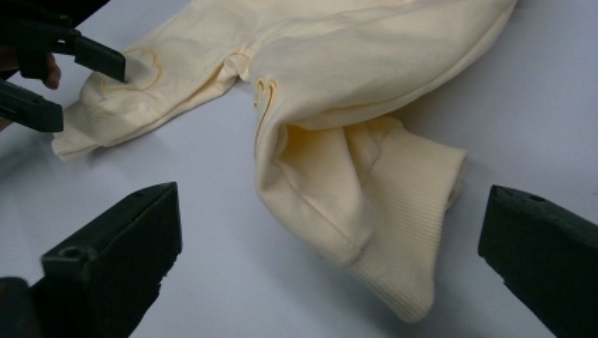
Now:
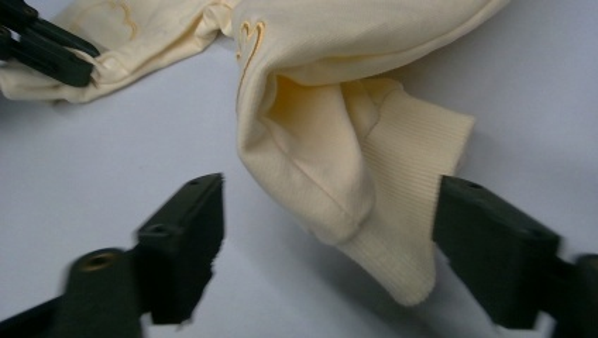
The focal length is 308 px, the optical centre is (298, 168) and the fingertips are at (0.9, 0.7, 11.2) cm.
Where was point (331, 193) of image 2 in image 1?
[335, 223]
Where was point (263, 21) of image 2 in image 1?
[274, 81]
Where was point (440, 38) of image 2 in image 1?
[426, 86]
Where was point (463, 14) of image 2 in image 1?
[444, 65]
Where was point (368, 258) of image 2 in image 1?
[371, 279]
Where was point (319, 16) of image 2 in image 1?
[321, 74]
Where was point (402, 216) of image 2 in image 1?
[402, 240]
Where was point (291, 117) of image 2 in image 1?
[300, 158]
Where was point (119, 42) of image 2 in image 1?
[148, 82]
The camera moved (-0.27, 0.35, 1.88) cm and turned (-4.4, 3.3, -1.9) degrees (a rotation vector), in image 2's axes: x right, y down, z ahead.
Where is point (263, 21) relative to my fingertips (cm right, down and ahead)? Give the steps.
Same point in image 1: (274, 81)
Lens distortion: small
Corrected for the turn = (274, 81) rotated by (4.4, -3.3, 1.9) degrees = (259, 53)
Shift in y = 53 - 21 = 32 px
Pixels from centre = 53 - 168 = -115 px
Depth = (focal length * move down - pixels from centre * move ahead) / shift = (308 * 0.35 - (-115) * 1.88) / 32 = (107.8 - (-216.2)) / 32 = 324 / 32 = 10.1 cm
Right of the camera = (x - centre x) * depth / focal length = (263 - 298) * 10.1 / 308 = -1.1 cm
Down from the camera = (y - centre y) * depth / focal length = (21 - 168) * 10.1 / 308 = -4.8 cm
From the fingertips = (right, down, depth) - fingertips = (-1.1, -4.8, 10.1) - (0.9, 0.7, 11.2) = (-2.0, -5.5, -1.1) cm
Between the fingers? no
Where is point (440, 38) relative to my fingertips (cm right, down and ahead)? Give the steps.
Same point in image 1: (426, 86)
Lens distortion: small
Corrected for the turn = (426, 86) rotated by (4.4, -3.3, 1.9) degrees = (411, 66)
Shift in x = 411 - 440 = -29 px
Pixels from centre = 411 - 298 = 113 px
Depth = (focal length * move right - pixels from centre * move ahead) / shift = (308 * (-0.27) - 113 * 1.88) / (-29) = (-83.16 - 212.44) / (-29) = -295.6 / (-29) = 10.2 cm
Right of the camera = (x - centre x) * depth / focal length = (440 - 298) * 10.2 / 308 = 4.7 cm
Down from the camera = (y - centre y) * depth / focal length = (38 - 168) * 10.2 / 308 = -4.3 cm
From the fingertips = (right, down, depth) - fingertips = (4.7, -4.3, 10.2) - (0.9, 0.7, 11.2) = (3.8, -5.0, -1.0) cm
Between the fingers? no
